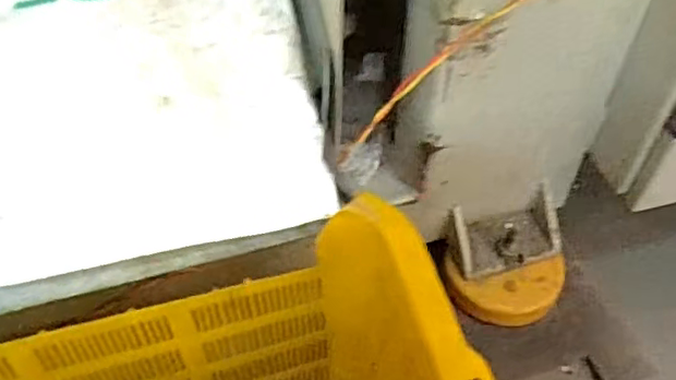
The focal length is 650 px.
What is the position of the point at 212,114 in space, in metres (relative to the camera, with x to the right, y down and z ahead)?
(-0.103, -0.062, 0.530)

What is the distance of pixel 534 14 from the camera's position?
51.7 centimetres

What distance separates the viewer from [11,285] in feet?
1.638

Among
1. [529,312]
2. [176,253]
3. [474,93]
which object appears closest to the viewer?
[176,253]

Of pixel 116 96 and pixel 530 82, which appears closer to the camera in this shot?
pixel 116 96

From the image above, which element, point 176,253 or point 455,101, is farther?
point 455,101

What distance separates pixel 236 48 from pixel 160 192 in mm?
133

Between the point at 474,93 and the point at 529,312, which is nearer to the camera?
the point at 474,93

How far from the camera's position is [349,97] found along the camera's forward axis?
786 mm

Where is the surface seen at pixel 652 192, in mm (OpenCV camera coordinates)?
(316, 3, 652)

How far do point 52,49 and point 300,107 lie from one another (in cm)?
20.2

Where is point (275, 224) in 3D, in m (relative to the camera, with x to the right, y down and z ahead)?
(-0.050, 0.027, 0.518)

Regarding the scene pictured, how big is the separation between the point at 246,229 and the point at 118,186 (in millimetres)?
107

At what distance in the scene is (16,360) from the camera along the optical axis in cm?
51.1

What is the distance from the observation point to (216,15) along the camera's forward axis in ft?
1.774

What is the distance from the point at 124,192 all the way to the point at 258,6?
18.8 cm

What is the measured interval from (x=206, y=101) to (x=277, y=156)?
7.5 cm

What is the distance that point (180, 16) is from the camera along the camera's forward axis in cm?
53.9

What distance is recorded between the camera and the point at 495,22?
507mm

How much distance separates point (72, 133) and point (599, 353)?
1.873 feet

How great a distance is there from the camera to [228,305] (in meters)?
0.545

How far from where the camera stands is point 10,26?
51.2cm

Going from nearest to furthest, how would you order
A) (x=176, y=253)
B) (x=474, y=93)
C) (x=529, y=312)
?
1. (x=176, y=253)
2. (x=474, y=93)
3. (x=529, y=312)
